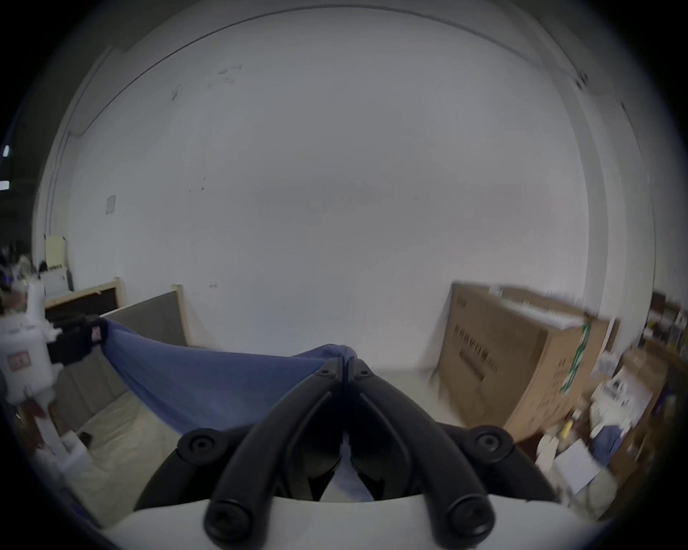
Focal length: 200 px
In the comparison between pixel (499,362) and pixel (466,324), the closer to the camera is pixel (499,362).
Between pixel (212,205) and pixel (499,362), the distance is 1419 mm.
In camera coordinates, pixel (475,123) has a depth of 742 mm.
